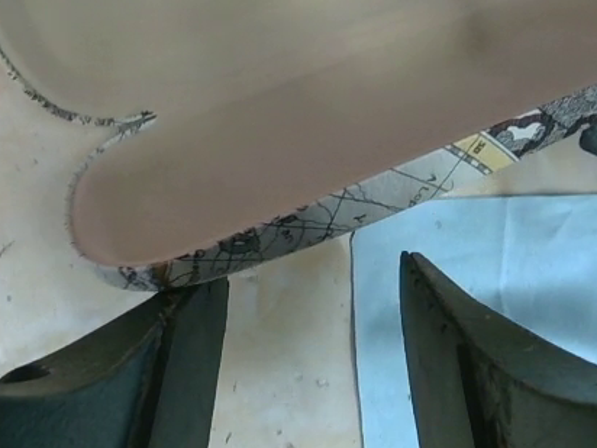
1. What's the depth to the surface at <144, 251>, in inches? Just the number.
4.5
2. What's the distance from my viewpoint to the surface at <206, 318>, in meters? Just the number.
0.123
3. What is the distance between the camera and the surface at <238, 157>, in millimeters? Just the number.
138
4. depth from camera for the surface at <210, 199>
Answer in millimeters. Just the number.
126
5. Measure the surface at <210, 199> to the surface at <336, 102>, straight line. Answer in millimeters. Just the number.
45
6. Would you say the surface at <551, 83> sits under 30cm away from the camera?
Yes
